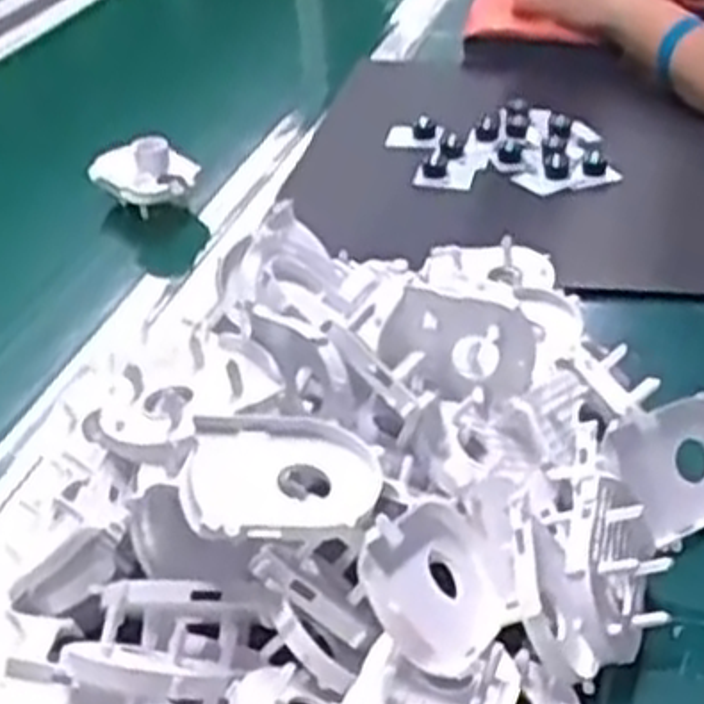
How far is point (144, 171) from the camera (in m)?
0.911
